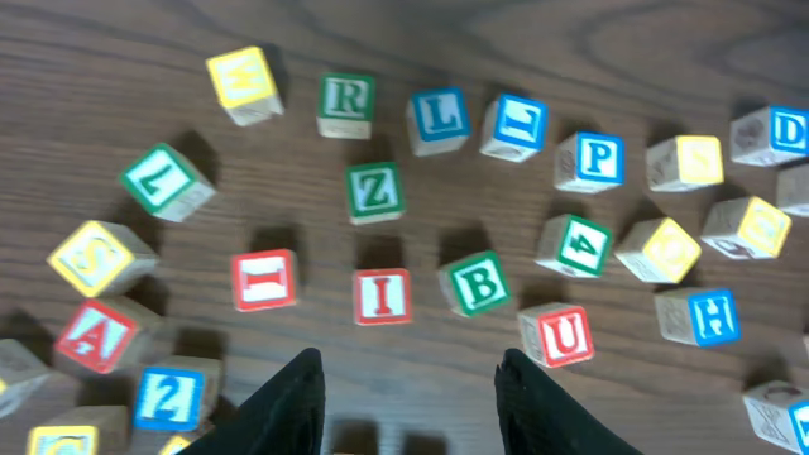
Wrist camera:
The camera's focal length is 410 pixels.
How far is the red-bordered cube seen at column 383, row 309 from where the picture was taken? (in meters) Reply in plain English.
From where the picture was taken, the red-bordered cube seen at column 383, row 309 is about 0.226 meters away.
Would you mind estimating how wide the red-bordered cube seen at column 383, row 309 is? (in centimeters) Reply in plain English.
To grasp the red-bordered cube seen at column 383, row 309, the gripper must open about 3.1 centimeters.
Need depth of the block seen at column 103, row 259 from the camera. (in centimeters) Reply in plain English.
The range from the camera to the block seen at column 103, row 259 is 21.1 centimeters.
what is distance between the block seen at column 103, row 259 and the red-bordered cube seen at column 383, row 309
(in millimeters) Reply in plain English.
Between the block seen at column 103, row 259 and the red-bordered cube seen at column 383, row 309, the distance is 149 millimeters.
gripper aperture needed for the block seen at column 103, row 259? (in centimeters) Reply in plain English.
Side to side, the width of the block seen at column 103, row 259 is about 4.0 centimeters.
